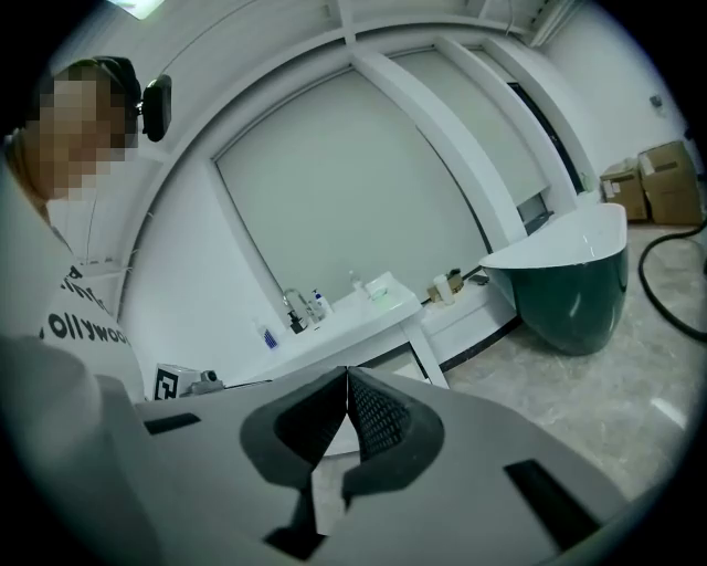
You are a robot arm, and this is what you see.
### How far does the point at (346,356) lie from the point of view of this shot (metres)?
0.554 metres.

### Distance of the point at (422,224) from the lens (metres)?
1.069 metres.

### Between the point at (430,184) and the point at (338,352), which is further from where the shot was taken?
The point at (430,184).

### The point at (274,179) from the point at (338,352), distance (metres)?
1.304 metres.

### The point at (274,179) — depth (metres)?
1.109 metres.

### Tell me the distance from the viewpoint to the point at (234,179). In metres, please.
1.141 metres.

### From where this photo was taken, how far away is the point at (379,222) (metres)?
1.092 metres.

